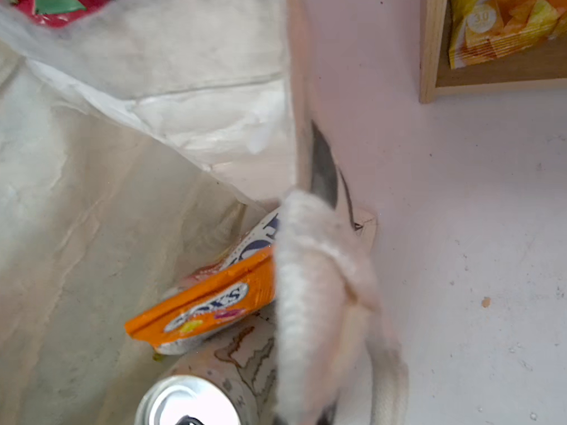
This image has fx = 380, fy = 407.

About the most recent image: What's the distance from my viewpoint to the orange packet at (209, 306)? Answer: 0.182 metres, roughly.
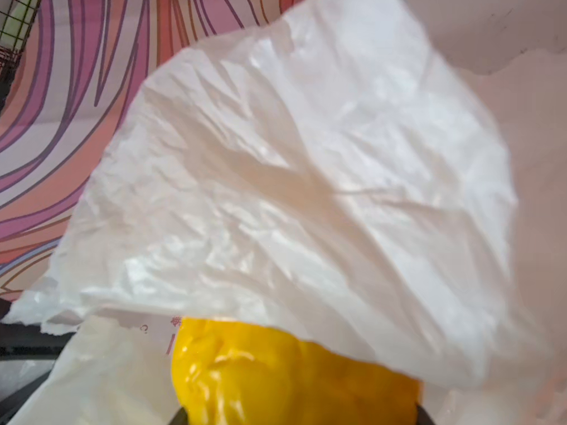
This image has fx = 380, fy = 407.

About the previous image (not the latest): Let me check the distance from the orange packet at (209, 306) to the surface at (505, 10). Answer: Straight line: 0.299 metres.
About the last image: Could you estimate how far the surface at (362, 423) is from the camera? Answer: 0.076 metres, roughly.
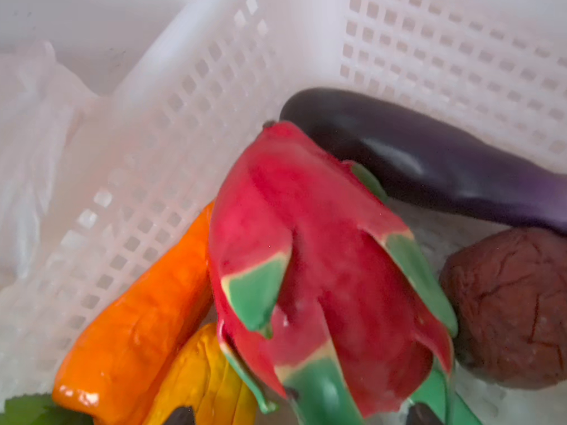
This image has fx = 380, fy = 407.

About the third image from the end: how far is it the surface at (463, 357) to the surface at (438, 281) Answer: Best guess: 0.055 metres.
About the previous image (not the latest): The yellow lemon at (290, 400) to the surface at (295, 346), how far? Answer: 0.010 metres
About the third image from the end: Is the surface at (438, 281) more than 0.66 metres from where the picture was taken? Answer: No
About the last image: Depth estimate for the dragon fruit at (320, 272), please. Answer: Somewhere near 0.133 metres.
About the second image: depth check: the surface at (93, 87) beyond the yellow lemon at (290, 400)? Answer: Yes
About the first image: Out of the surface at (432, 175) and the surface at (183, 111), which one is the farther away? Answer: The surface at (432, 175).
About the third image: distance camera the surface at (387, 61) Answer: Estimated at 0.214 metres.
